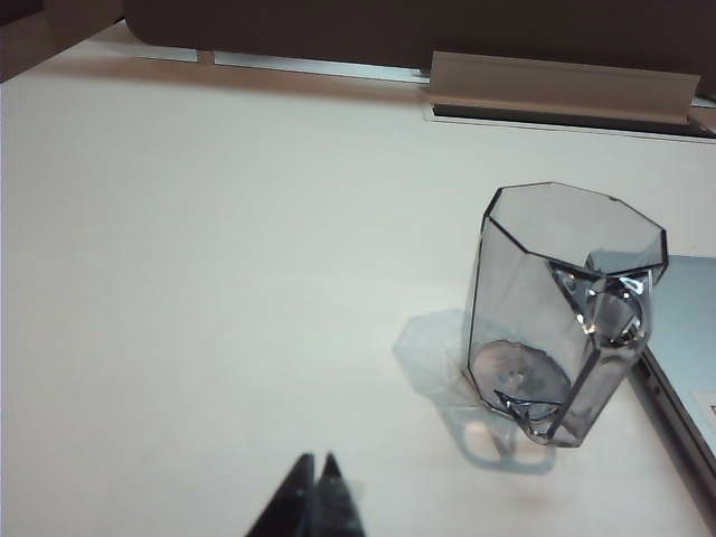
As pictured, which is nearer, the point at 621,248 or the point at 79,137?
the point at 621,248

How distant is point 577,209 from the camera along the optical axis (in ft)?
0.848

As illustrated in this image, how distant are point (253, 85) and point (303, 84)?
69mm

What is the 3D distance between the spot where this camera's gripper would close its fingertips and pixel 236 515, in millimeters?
142

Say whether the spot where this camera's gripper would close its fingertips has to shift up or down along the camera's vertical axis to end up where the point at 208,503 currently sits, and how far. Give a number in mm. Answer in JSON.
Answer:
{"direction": "down", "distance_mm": 61}

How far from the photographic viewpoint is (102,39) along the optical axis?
31.60 inches

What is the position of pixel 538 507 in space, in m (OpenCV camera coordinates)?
(0.076, 0.105, 0.226)

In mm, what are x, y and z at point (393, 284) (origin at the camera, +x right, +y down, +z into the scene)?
(18, 10, 349)

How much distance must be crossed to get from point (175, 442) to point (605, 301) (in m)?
0.197

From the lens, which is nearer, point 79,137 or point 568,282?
point 568,282

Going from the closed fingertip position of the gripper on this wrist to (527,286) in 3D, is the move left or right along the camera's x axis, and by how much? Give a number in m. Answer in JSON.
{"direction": "right", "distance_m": 0.076}

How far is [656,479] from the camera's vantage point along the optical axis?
0.242m

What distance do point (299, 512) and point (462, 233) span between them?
0.350 metres

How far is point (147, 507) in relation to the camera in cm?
21.2

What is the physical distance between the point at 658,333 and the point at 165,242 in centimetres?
32.9

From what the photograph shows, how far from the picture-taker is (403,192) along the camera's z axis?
18.25 inches

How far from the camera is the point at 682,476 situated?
0.802 feet

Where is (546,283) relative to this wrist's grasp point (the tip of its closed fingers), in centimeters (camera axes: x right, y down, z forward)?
(8.1, -3.2, 10.8)

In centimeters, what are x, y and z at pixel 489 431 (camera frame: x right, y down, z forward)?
(6.1, 8.1, 25.6)

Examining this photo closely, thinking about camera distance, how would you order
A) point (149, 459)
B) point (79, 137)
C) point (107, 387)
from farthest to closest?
1. point (79, 137)
2. point (107, 387)
3. point (149, 459)

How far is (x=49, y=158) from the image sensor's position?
0.461 meters

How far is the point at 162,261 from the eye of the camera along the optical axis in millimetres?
350

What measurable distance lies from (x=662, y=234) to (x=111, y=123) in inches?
20.60

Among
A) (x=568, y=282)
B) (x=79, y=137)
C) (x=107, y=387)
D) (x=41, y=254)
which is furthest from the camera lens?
(x=79, y=137)

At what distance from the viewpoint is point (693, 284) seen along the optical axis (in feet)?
1.116

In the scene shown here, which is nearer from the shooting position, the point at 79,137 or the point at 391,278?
the point at 391,278

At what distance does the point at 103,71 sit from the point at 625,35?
0.707 m
